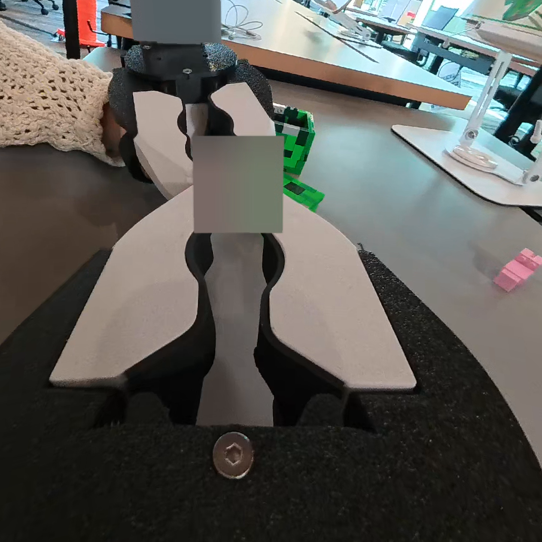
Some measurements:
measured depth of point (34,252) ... 19.9 centimetres
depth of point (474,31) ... 48.7 centimetres
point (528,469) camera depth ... 6.2 centimetres
